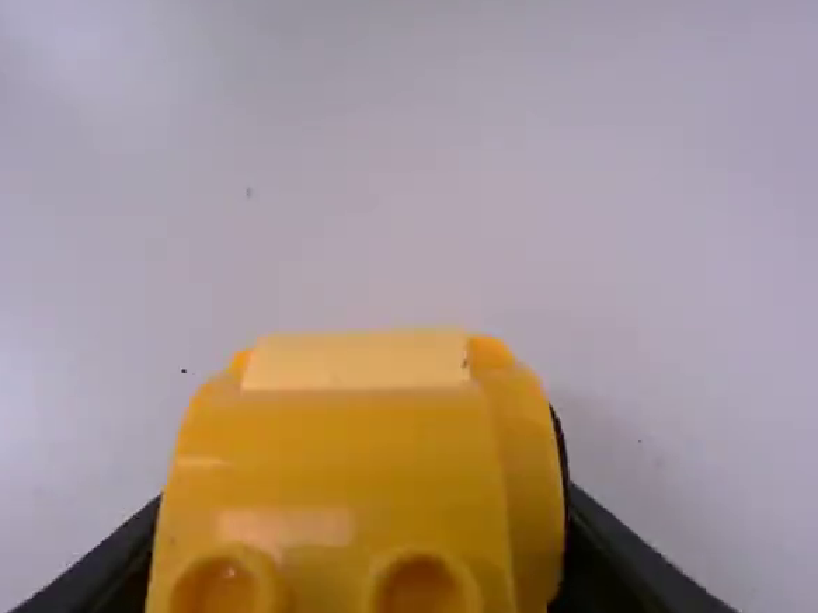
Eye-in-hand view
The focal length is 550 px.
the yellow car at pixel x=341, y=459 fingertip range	0.036 metres
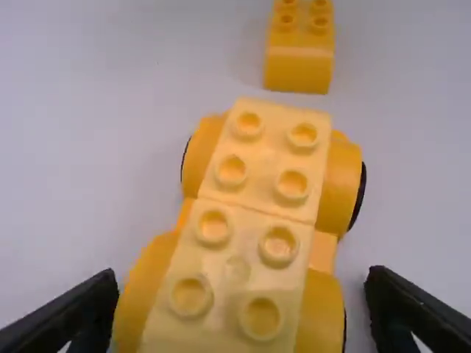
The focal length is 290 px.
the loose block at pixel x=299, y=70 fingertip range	0.101 metres
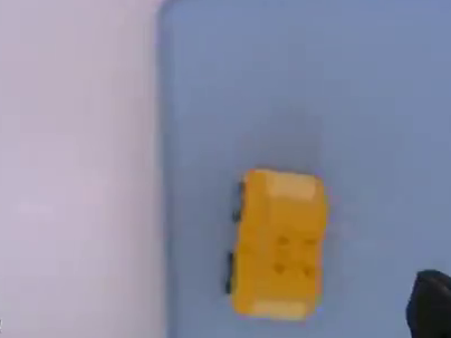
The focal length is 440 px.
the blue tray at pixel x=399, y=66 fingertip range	0.300 metres
